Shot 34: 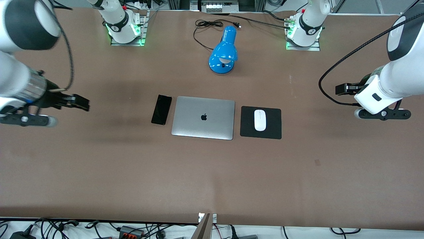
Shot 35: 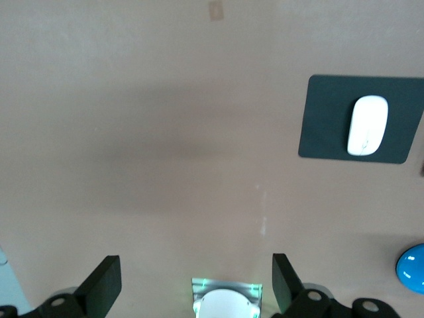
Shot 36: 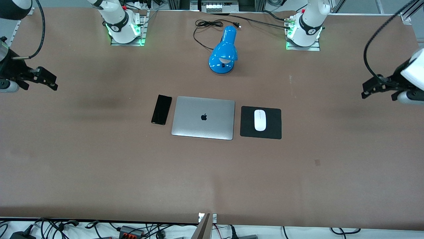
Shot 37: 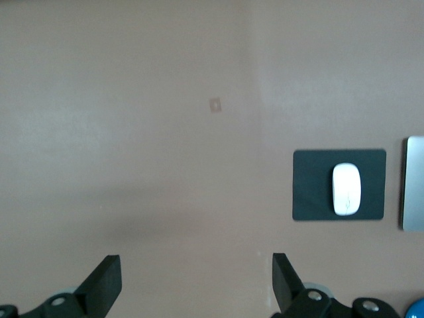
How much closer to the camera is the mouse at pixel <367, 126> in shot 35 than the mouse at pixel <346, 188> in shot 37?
3.6 inches.
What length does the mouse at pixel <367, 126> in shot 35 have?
Approximately 4.4 inches.
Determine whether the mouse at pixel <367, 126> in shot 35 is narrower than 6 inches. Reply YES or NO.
YES.
